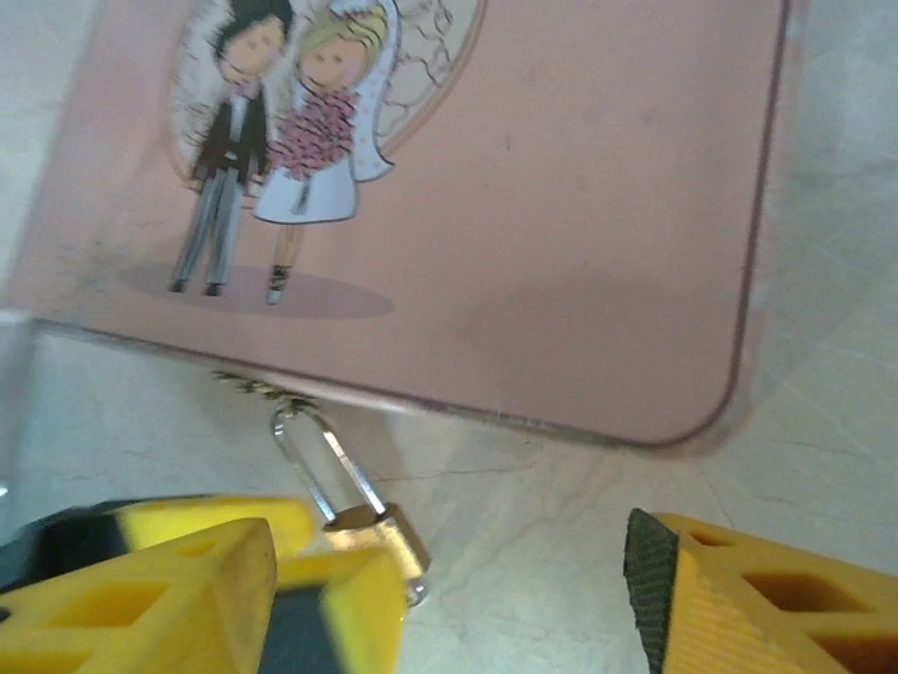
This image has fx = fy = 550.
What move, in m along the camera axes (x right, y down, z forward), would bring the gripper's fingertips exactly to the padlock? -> -0.024, 0.030, 0.094
